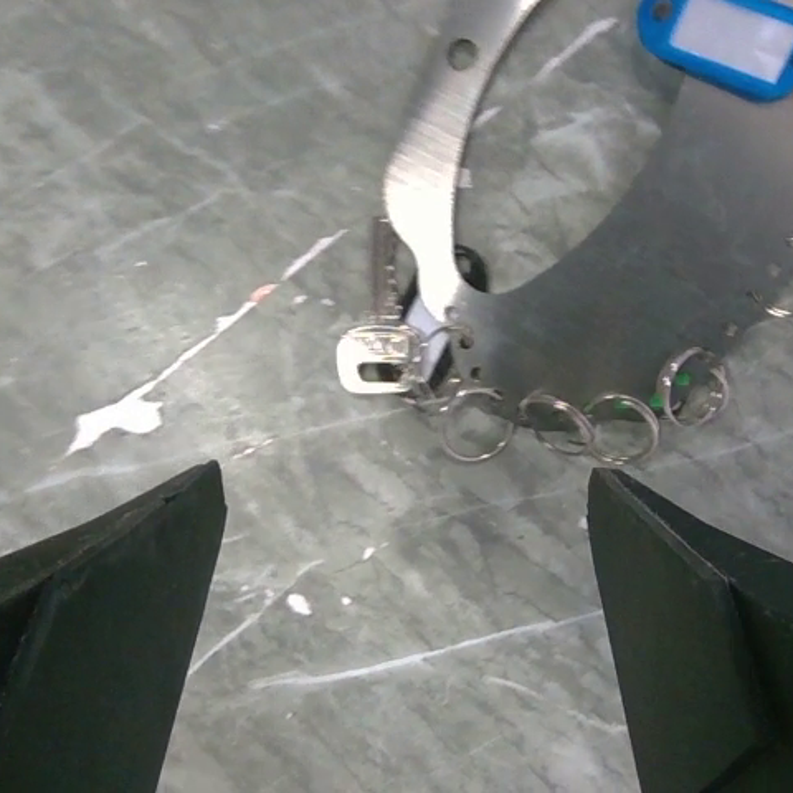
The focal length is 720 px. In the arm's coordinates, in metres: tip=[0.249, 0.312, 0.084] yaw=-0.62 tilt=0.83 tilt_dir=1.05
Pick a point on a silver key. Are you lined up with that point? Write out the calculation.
Silver key: at (375, 356)
Spot straight below the gripper: (442, 442)
Gap right in the image ≈ -0.020 m
Gap up in the image ≈ 0.026 m
Image right, in the arm's axes = (cos(yaw), sin(yaw)) = (cos(-0.62), sin(-0.62)) = (0.814, -0.581)
Image up, in the arm's axes = (-sin(yaw), cos(yaw)) = (0.581, 0.814)
Move = gap right × image right + gap up × image up = -0.020 × (0.814, -0.581) + 0.026 × (0.581, 0.814) = (-0.001, 0.033) m
Goal = tip + move = (0.249, 0.312) + (-0.001, 0.033) = (0.248, 0.345) m
Length of the move = √((-0.001)² + 0.033²) = 0.033 m
Lined up (within 0.02 m)? 0.033 ≥ 0.02, so no
